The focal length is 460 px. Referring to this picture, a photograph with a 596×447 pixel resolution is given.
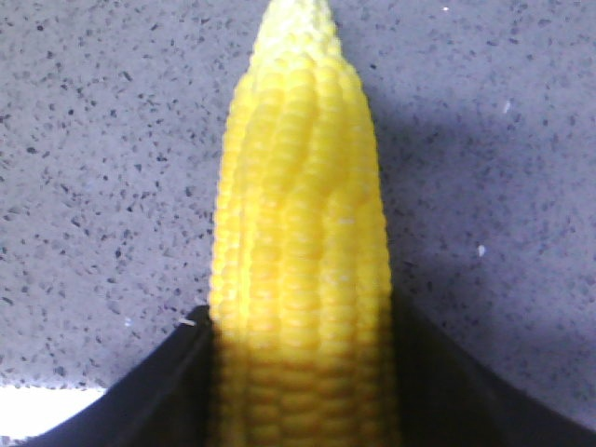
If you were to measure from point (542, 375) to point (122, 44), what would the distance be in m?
0.176

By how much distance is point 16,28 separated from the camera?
0.507ft

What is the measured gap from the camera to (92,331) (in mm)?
140

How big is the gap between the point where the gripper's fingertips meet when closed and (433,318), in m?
0.052

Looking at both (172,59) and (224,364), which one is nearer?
(224,364)

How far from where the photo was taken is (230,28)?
16.0cm

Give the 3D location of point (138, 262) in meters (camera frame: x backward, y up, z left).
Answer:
(-0.144, -0.015, 0.049)

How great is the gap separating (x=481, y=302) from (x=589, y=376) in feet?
0.137

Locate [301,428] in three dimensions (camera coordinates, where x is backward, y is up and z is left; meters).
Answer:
(-0.090, -0.042, -0.001)

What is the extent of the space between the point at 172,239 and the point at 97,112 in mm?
50

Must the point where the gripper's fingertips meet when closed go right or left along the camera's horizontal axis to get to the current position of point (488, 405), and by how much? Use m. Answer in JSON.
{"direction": "right", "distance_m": 0.026}

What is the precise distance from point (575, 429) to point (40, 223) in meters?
0.146

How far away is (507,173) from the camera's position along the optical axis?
0.521 ft

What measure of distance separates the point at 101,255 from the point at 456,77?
0.134 meters

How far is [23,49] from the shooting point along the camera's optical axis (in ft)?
0.504

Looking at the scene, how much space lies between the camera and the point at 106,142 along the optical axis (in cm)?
15.1

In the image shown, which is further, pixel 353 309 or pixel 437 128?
pixel 437 128

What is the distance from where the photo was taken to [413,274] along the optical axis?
15.0cm

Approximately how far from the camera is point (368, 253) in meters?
0.104

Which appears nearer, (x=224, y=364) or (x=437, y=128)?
(x=224, y=364)

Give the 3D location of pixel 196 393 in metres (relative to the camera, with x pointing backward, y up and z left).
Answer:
(-0.093, -0.036, 0.020)

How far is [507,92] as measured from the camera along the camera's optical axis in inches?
6.46

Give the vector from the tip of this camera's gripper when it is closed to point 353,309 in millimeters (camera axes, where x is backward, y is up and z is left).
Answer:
(19, 11, -9)

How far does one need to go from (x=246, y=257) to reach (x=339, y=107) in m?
0.042

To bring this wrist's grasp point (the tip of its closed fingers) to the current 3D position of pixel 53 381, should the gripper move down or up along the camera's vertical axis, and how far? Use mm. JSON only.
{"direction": "down", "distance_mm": 18}
